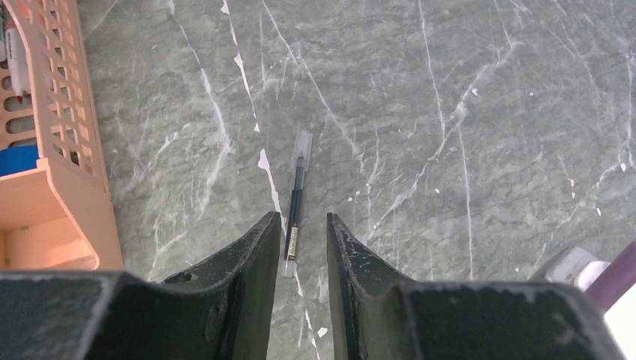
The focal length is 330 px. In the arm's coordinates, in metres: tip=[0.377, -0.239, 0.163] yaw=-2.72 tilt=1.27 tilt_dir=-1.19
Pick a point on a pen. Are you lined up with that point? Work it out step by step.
Pen: at (303, 140)
Going straight down, the gripper lands at: (287, 263)
Error right in the picture ≈ 0.010 m
Error up in the picture ≈ 0.120 m
Picture right, in the arm's axes = (cos(yaw), sin(yaw)) = (cos(-2.72), sin(-2.72)) = (-0.912, -0.409)
Picture up, in the arm's axes = (-sin(yaw), cos(yaw)) = (0.409, -0.912)
Move = error right × picture right + error up × picture up = 0.010 × (-0.912, -0.409) + 0.120 × (0.409, -0.912) = (0.040, -0.114) m
Goal = tip + move = (0.377, -0.239) + (0.040, -0.114) = (0.417, -0.353) m
Distance to move = √(0.040² + (-0.114)²) = 0.121 m
Lined up (within 0.02 m)? 0.121 ≥ 0.02, so no
